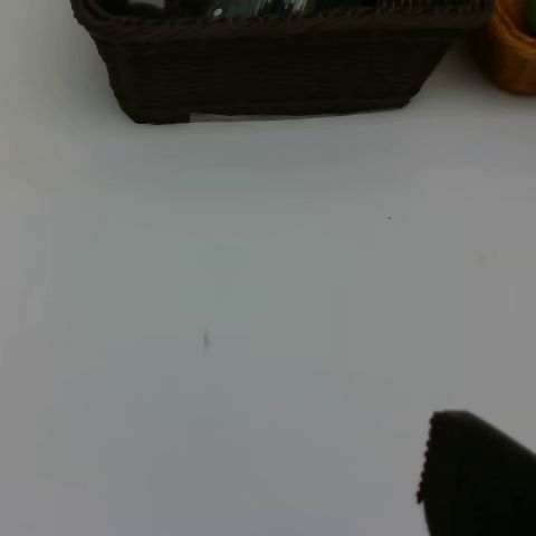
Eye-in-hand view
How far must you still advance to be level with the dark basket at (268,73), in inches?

16.5 inches

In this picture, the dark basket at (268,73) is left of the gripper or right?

Right

